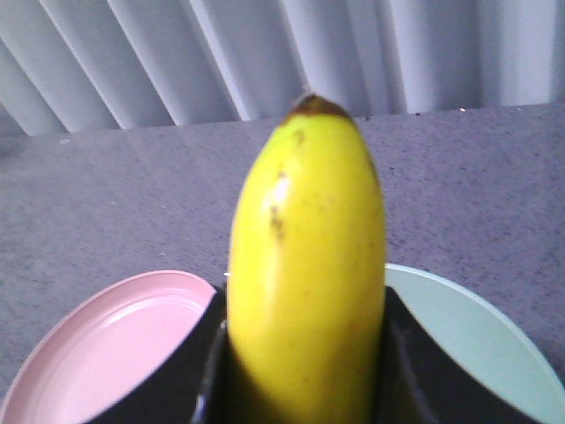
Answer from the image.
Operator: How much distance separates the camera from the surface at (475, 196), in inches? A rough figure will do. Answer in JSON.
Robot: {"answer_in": 16}
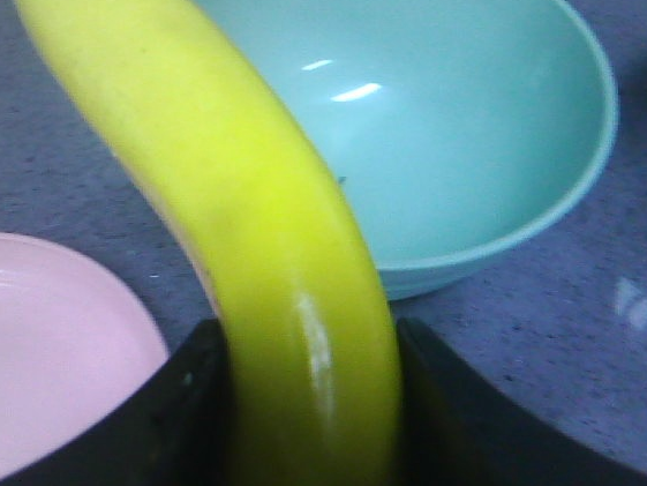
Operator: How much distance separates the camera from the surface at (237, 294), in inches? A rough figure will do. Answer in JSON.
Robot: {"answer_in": 4}
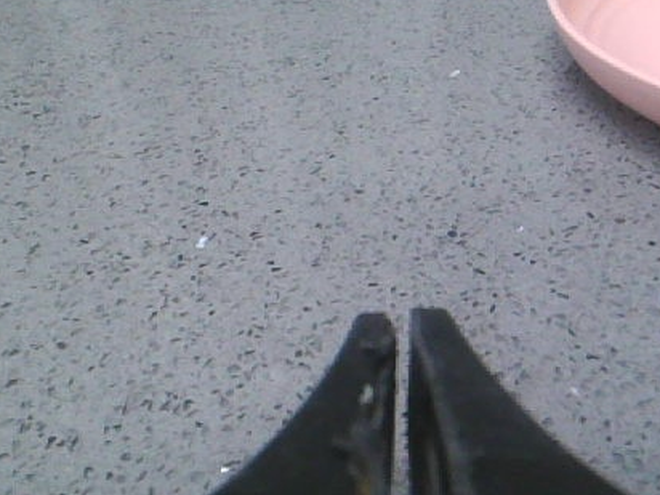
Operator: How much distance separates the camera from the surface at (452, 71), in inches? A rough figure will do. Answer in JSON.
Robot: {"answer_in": 11}
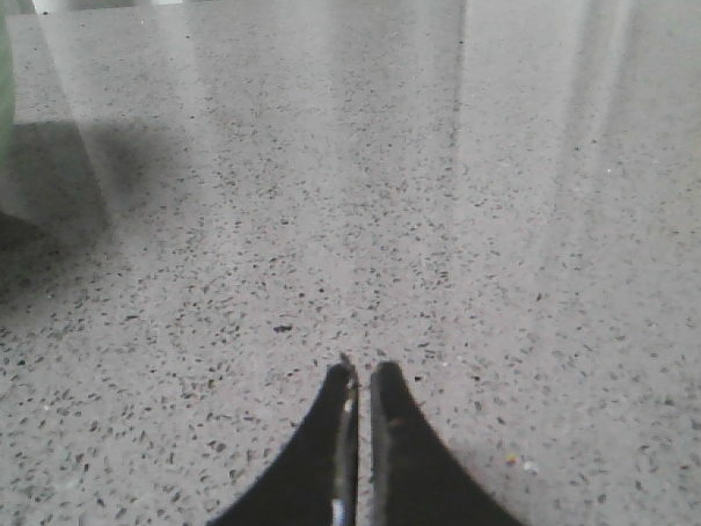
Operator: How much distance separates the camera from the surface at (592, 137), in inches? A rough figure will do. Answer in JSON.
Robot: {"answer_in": 12}
